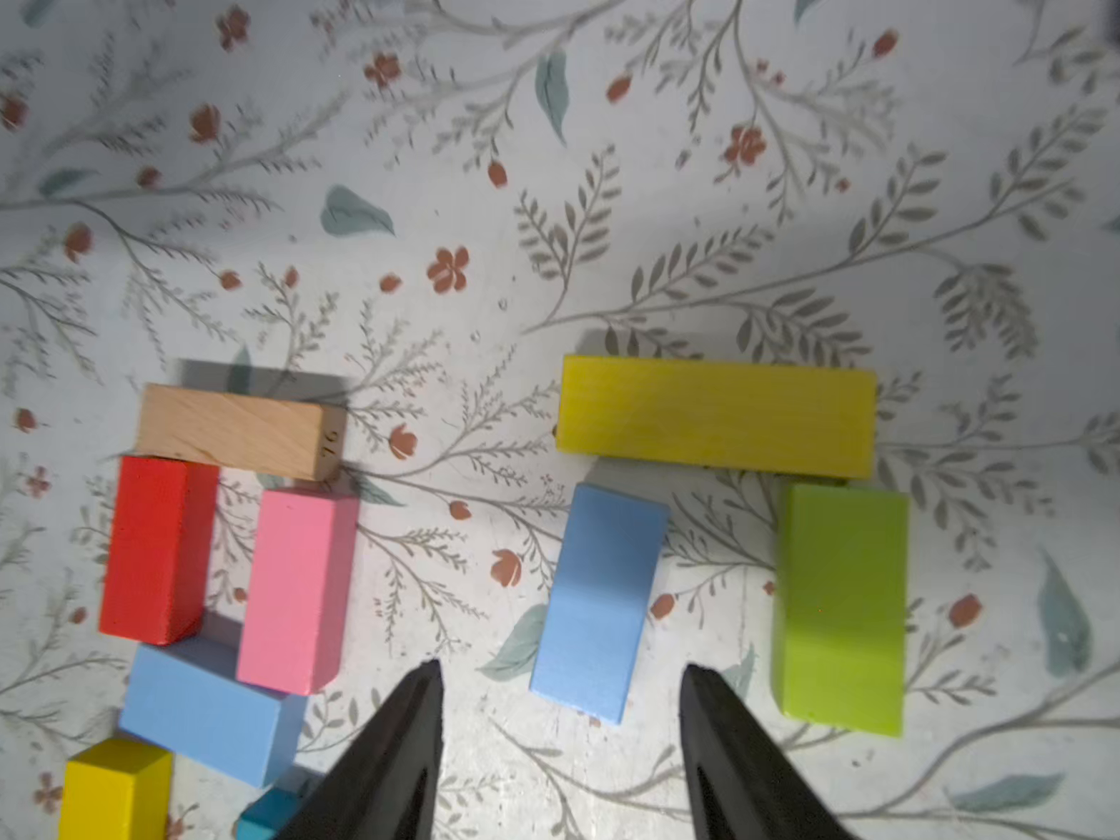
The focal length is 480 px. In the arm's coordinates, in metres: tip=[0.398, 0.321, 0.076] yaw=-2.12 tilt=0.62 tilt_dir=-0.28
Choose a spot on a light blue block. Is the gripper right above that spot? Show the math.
Light blue block: pixel (602, 602)
Going straight down, the gripper lands at: (600, 627)
Error right in the image ≈ 0.000 m
Error up in the image ≈ 0.007 m
Image right, in the arm's axes = (cos(yaw), sin(yaw)) = (cos(-2.12), sin(-2.12)) = (-0.522, -0.853)
Image up, in the arm's axes = (-sin(yaw), cos(yaw)) = (0.853, -0.522)
Move = error right · image right + error up · image up = 0.000 · (-0.522, -0.853) + 0.007 · (0.853, -0.522) = (0.006, -0.004) m
Goal = tip + move = (0.398, 0.321) + (0.006, -0.004) = (0.404, 0.317) m
Distance to move = √(0.006² + (-0.004)²) = 0.007 m
Lined up (within 0.02 m)? 0.007 < 0.02, so yes
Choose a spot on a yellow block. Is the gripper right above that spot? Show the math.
Yellow block: pixel (716, 414)
Going straight down, the gripper lands at: (600, 627)
Error right in the image ≈ 0.034 m
Error up in the image ≈ 0.058 m
Image right, in the arm's axes = (cos(yaw), sin(yaw)) = (cos(-2.12), sin(-2.12)) = (-0.522, -0.853)
Image up, in the arm's axes = (-sin(yaw), cos(yaw)) = (0.853, -0.522)
Move = error right · image right + error up · image up = 0.034 · (-0.522, -0.853) + 0.058 · (0.853, -0.522) = (0.032, -0.059) m
Goal = tip + move = (0.398, 0.321) + (0.032, -0.059) = (0.430, 0.262) m
Distance to move = √(0.032² + (-0.059)²) = 0.067 m
Lined up (within 0.02 m)? 0.067 ≥ 0.02, so no
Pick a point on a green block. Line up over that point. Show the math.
Green block: pixel (841, 609)
Going straight down, the gripper lands at: (600, 627)
Error right in the image ≈ 0.065 m
Error up in the image ≈ 0.008 m
Image right, in the arm's axes = (cos(yaw), sin(yaw)) = (cos(-2.12), sin(-2.12)) = (-0.522, -0.853)
Image up, in the arm's axes = (-sin(yaw), cos(yaw)) = (0.853, -0.522)
Move = error right · image right + error up · image up = 0.065 · (-0.522, -0.853) + 0.008 · (0.853, -0.522) = (-0.027, -0.060) m
Goal = tip + move = (0.398, 0.321) + (-0.027, -0.060) = (0.371, 0.261) m
Distance to move = √((-0.027)² + (-0.060)²) = 0.066 m
Lined up before moving (within 0.02 m)? 0.066 ≥ 0.02, so no
